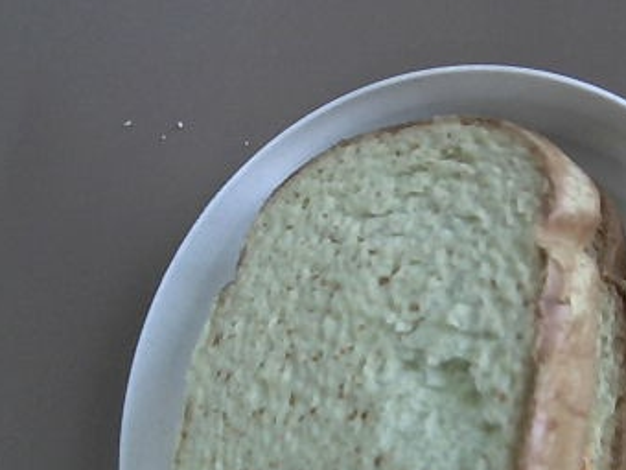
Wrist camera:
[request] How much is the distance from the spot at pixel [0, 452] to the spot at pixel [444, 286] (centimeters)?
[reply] 23.0 centimeters.
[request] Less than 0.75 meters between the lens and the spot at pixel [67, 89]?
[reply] Yes.
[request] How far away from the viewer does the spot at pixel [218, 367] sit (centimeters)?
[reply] 21.6 centimeters.
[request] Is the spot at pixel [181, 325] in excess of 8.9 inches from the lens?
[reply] Yes.
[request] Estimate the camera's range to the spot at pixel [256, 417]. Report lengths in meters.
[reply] 0.202 meters.
